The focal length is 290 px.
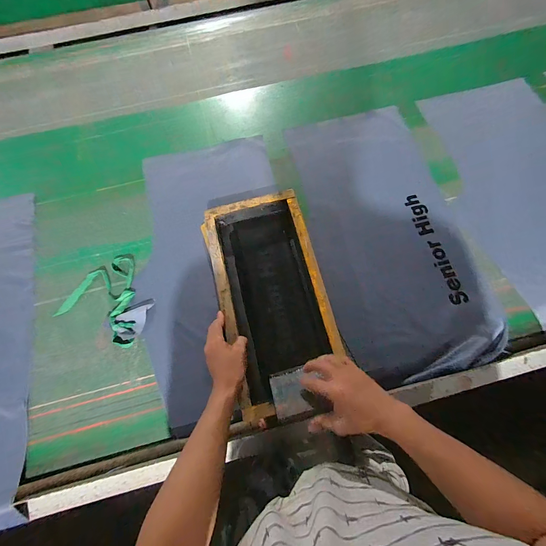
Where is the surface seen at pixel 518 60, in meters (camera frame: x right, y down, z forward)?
(0.764, -0.661, 0.910)

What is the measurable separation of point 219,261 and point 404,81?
755 mm

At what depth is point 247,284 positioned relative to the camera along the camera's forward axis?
25.41 inches

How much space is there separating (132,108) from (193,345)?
70.6 centimetres

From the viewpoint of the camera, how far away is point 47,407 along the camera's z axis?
584 millimetres

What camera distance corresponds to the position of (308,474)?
18.46 inches

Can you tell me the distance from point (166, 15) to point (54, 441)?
132.8cm

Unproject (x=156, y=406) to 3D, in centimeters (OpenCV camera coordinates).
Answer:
(-22.7, 26.0, 57.2)

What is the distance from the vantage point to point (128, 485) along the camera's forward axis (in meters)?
0.54

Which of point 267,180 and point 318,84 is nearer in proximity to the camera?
point 267,180

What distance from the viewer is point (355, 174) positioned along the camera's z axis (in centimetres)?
74.9

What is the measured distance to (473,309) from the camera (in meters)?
0.62

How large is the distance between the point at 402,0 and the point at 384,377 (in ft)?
4.21

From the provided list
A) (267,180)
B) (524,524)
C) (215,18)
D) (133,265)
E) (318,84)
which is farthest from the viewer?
(215,18)

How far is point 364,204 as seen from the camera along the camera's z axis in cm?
73.0

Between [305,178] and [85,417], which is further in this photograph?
[305,178]

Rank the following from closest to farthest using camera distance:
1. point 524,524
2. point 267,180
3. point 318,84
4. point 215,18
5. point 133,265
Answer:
point 524,524 → point 133,265 → point 267,180 → point 318,84 → point 215,18

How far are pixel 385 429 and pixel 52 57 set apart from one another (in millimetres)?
1391

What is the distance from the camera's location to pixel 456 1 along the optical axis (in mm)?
1045

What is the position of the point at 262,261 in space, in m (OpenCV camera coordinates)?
(-0.023, -0.026, 0.666)

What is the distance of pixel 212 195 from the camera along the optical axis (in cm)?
72.2

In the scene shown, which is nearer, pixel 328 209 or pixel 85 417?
pixel 85 417

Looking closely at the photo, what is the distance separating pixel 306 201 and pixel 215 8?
92.4cm
